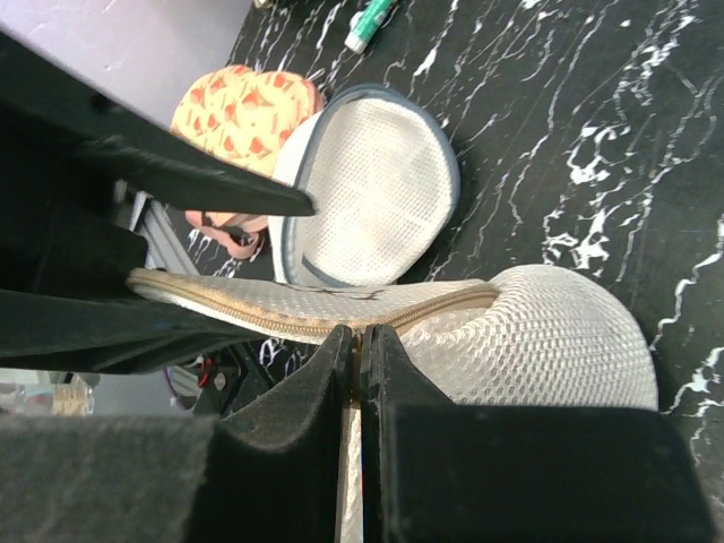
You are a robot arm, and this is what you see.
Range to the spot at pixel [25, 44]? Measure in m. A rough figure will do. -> 0.15m
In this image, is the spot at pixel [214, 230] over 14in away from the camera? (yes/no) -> yes
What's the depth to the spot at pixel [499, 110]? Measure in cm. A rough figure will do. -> 37cm
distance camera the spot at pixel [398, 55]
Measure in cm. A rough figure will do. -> 46cm
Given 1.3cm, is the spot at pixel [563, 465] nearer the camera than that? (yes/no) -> no
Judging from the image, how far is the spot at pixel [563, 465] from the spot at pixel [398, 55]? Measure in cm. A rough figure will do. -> 48cm
